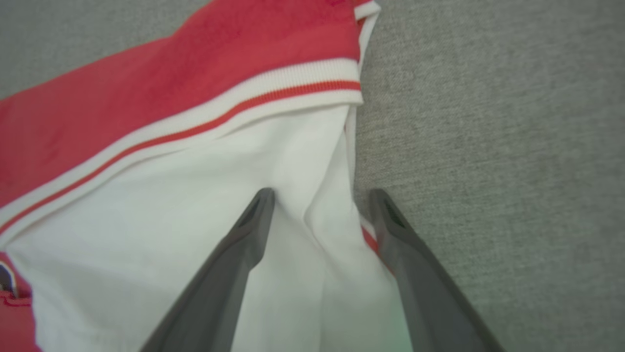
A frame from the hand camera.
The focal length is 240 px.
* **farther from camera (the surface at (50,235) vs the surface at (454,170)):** The surface at (50,235)
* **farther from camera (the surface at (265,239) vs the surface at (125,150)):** The surface at (125,150)
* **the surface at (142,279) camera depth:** 11.2 cm
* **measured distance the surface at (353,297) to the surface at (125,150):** 11.9 cm
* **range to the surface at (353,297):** 9.3 cm
